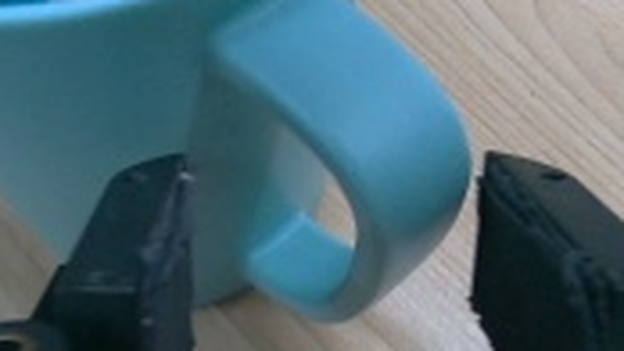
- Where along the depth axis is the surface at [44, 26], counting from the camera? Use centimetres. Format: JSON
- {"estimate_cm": 7}
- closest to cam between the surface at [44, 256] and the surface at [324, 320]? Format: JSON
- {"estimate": "surface at [324, 320]"}
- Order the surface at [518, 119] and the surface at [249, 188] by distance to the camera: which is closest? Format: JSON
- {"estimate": "surface at [249, 188]"}
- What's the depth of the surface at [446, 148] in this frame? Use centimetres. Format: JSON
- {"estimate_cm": 8}
